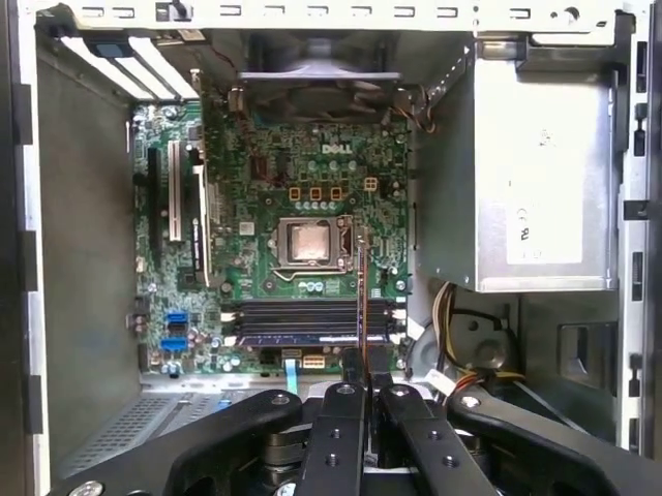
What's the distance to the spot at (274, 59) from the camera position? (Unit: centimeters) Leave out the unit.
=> 22.7
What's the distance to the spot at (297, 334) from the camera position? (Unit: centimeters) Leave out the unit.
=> 36.2
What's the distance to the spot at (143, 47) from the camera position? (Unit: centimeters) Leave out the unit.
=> 25.6
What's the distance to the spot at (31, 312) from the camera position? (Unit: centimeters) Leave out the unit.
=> 21.4
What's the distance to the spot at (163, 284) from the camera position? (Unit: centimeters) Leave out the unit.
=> 36.8
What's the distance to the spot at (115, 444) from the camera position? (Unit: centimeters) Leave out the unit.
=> 28.4
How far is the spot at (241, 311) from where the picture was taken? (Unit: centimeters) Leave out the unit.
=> 36.5
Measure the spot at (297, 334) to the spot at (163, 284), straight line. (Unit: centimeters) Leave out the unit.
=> 12.9
